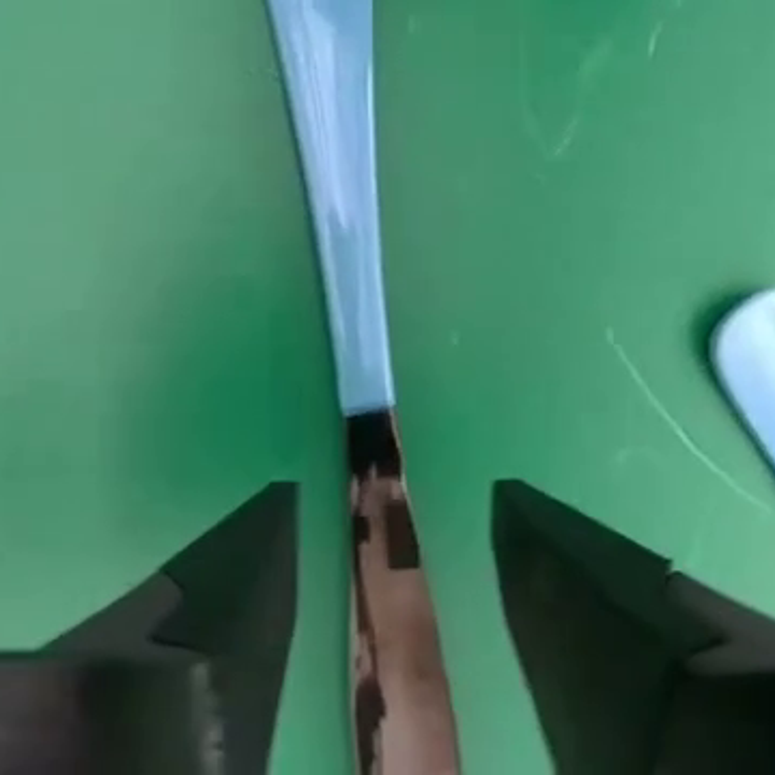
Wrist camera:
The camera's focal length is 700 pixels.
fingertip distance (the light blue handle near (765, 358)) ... 7.3 cm
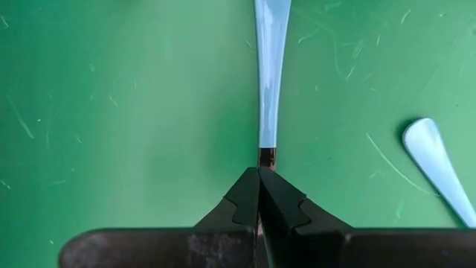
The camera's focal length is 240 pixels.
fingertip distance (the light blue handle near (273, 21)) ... 7.8 cm
